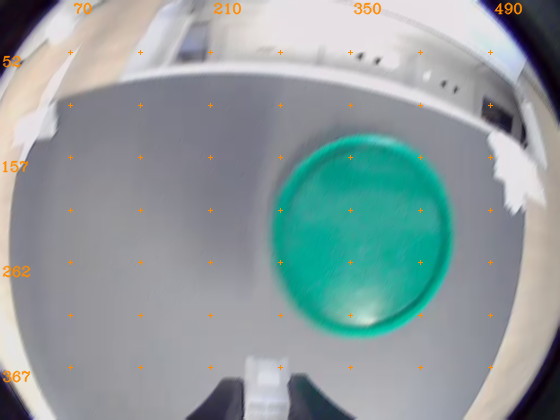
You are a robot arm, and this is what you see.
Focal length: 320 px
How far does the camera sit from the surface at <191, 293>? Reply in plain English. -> The surface at <191, 293> lies at roughly 5.2 in from the camera.
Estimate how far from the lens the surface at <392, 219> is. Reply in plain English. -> The camera sees the surface at <392, 219> at a depth of 5.1 in.
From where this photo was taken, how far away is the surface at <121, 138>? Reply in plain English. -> The z-distance from the camera to the surface at <121, 138> is 5.6 in.
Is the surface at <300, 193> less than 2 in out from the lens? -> No
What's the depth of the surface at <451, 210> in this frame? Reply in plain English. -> As far as I can tell, the surface at <451, 210> is 5.1 in from the camera.
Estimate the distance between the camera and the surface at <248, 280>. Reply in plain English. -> Measured from the camera, the surface at <248, 280> is 5.2 in away.
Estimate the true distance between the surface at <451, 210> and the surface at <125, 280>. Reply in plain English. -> Measured point to point, the surface at <451, 210> and the surface at <125, 280> are 6.5 in apart.
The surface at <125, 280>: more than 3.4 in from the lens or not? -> Yes
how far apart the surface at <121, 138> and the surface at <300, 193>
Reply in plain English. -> A string stretched from the surface at <121, 138> to the surface at <300, 193> would measure 3.9 in.
